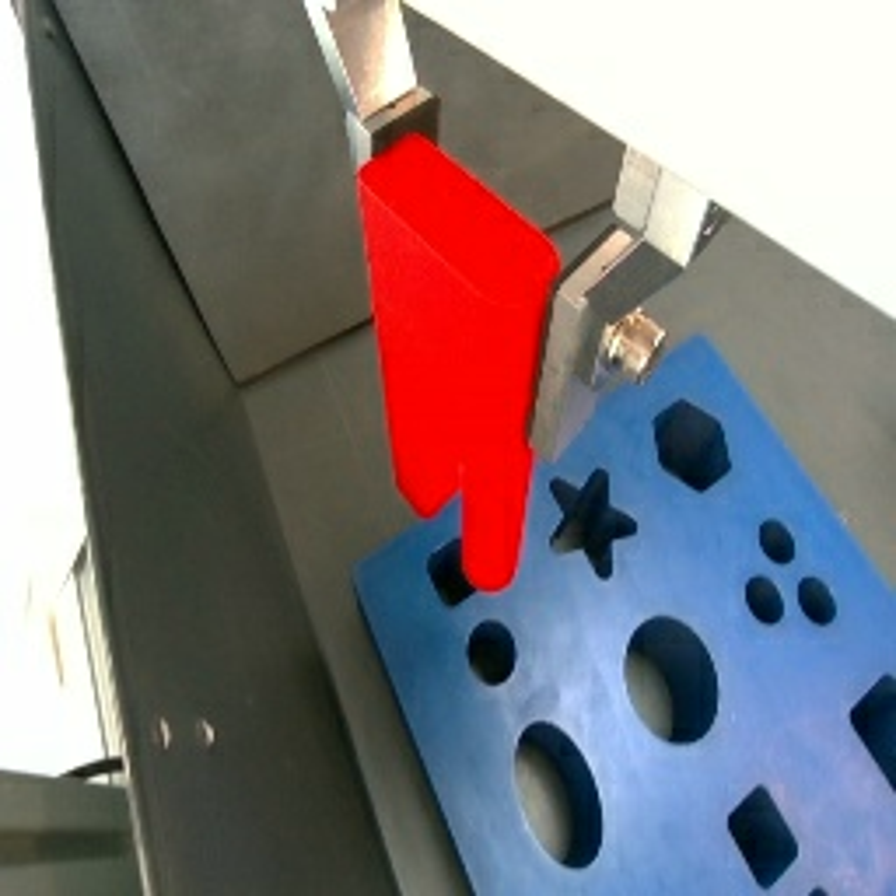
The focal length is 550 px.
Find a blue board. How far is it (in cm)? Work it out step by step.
Position in the image: (680, 547)
Endpoints: (456, 842), (868, 564)
Apparent span = sqrt((868 - 456)^2 + (842 - 564)^2) = 497 px
Physical span: about 22.7 cm
Depth = focal length * physical span / apparent span = 550 * 22.7 / 497 = 25.1 cm
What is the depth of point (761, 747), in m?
0.238
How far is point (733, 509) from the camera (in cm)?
28.1
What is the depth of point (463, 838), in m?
0.221
